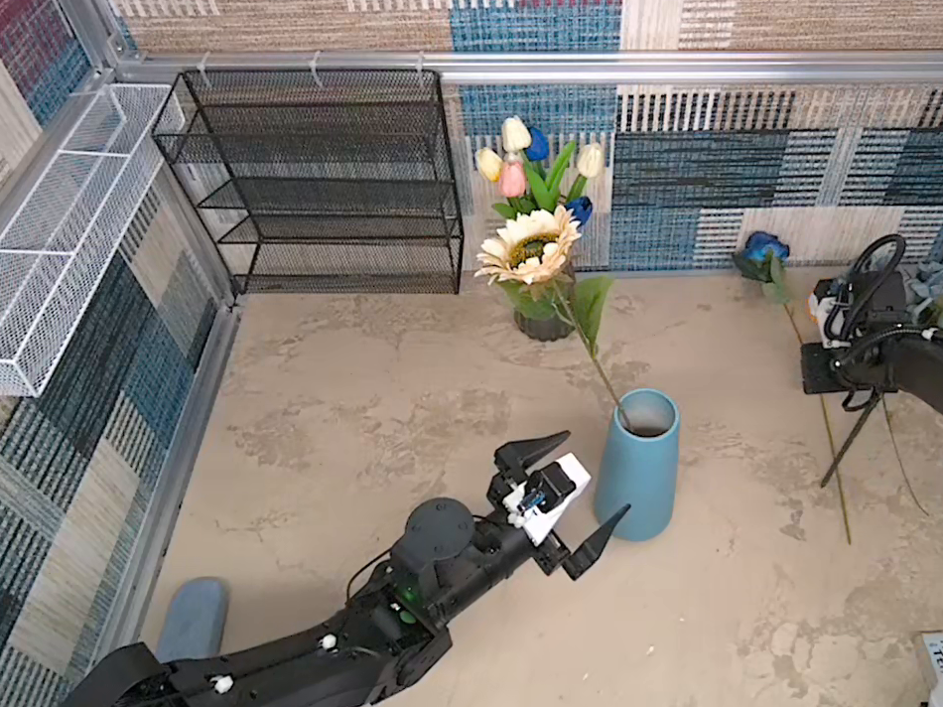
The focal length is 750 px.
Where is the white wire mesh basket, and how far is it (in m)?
(69, 224), 1.018 m
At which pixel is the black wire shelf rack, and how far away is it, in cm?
(302, 181), 113.0 cm
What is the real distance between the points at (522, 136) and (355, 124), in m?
0.270
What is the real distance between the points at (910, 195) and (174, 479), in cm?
117.5
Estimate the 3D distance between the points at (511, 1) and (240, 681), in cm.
78.9
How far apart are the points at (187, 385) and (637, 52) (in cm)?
82.1
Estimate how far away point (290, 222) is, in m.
1.177
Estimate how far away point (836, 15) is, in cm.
95.3
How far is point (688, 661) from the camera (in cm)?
85.4
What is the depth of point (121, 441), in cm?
97.3
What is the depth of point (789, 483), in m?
0.998
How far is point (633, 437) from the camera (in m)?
0.789
